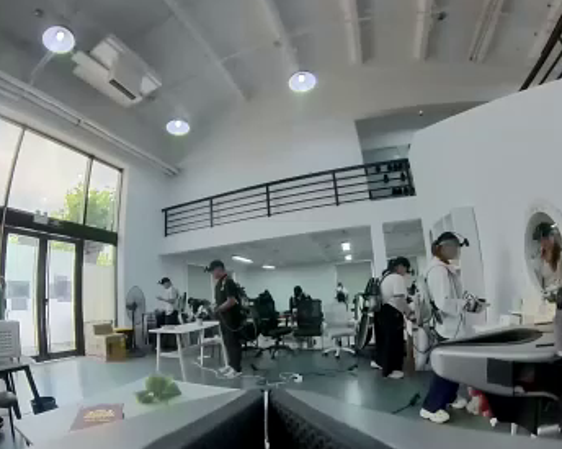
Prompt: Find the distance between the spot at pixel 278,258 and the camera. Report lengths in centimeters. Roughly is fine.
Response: 654 cm

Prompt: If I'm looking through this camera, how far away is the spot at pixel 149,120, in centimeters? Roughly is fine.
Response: 574 cm

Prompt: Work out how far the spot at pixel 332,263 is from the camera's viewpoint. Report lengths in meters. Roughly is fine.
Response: 6.31 m

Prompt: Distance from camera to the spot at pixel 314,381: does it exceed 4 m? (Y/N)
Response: N

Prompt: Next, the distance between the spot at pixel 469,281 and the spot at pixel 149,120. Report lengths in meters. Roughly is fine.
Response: 7.13 m

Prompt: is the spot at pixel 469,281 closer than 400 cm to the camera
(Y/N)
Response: Y

